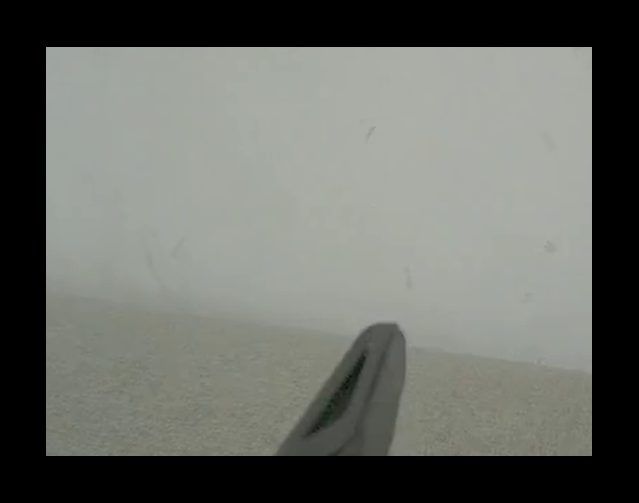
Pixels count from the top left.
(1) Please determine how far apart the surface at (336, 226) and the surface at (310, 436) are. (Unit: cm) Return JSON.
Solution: {"value_cm": 52.7}
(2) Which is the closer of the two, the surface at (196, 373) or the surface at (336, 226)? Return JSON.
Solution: {"value": "surface at (196, 373)"}
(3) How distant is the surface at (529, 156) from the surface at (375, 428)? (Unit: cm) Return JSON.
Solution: {"value_cm": 44.8}
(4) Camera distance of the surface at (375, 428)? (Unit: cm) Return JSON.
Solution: {"value_cm": 9.5}
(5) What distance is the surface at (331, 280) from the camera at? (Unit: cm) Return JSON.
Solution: {"value_cm": 64.1}
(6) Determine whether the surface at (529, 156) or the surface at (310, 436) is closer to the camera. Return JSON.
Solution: {"value": "surface at (310, 436)"}
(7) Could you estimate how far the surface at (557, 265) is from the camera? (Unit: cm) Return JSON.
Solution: {"value_cm": 52.9}
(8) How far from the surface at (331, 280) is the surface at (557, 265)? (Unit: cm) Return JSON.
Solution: {"value_cm": 21.0}
